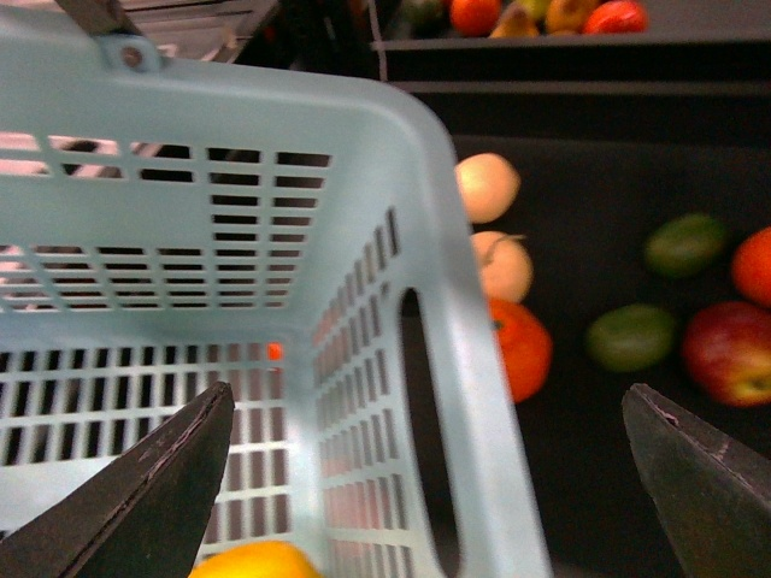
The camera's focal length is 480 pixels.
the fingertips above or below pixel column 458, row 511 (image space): above
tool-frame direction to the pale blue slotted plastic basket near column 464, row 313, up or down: down
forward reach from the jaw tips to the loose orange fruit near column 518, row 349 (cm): 24.4
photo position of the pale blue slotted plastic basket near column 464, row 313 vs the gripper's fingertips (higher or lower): higher
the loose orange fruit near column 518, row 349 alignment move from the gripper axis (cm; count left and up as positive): -10.1, -16.7
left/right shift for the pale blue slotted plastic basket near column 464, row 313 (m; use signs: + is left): -0.020
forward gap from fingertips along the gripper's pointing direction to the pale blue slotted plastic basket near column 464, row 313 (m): 0.067
